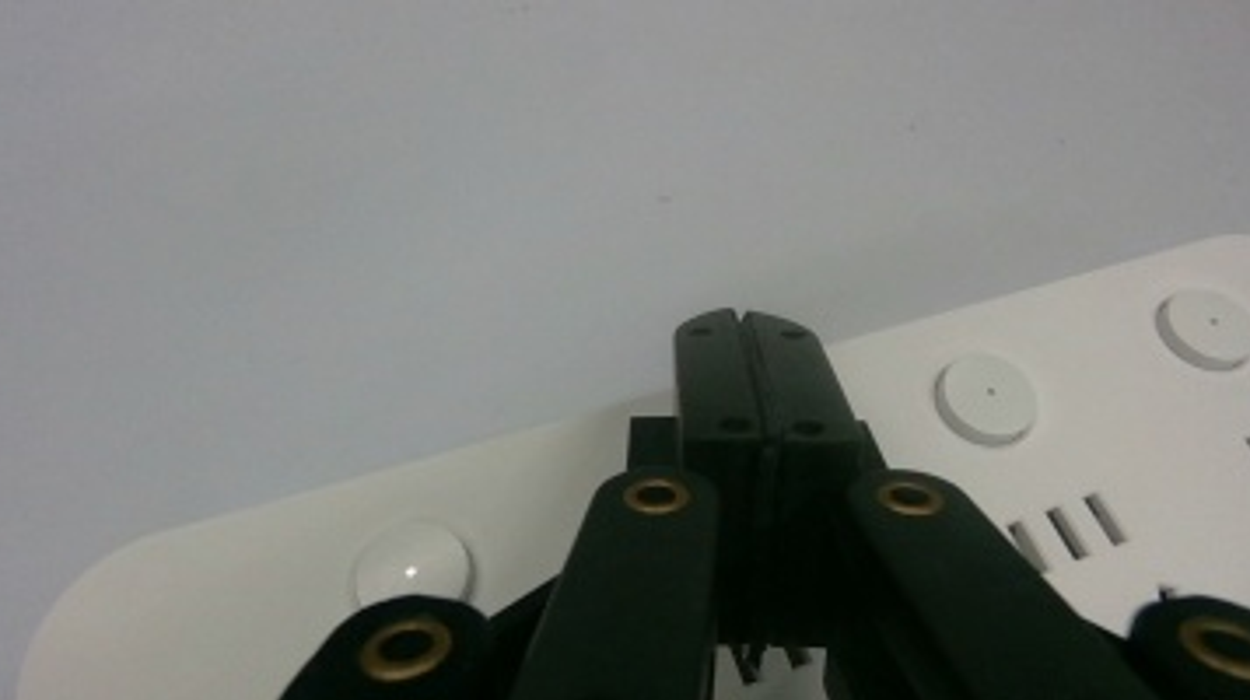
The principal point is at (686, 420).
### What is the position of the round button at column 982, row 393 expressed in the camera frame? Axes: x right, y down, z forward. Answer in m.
(0.044, -0.004, 0.114)

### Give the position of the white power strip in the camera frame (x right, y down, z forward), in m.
(0.074, -0.002, 0.117)

